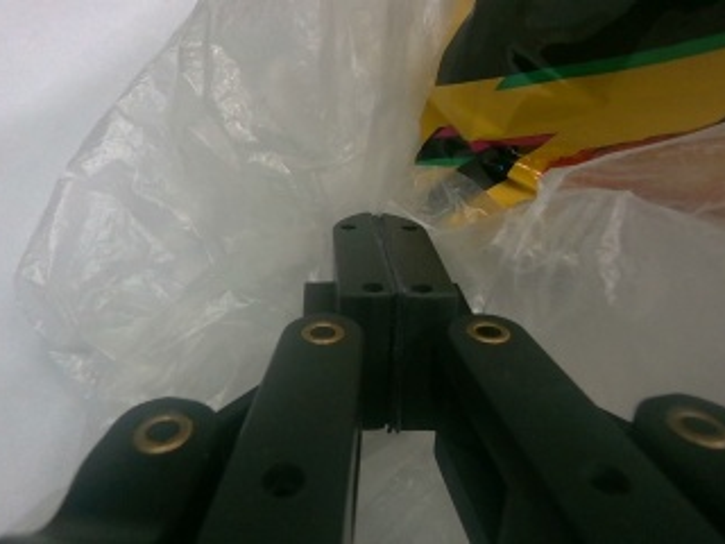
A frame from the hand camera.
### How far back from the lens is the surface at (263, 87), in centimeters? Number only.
14.5

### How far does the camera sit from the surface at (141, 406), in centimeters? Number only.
6.2

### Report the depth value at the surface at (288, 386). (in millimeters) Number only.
64

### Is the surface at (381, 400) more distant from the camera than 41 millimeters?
Yes

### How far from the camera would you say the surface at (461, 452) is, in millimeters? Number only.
73

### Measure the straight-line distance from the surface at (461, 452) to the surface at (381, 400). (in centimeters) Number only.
1.7

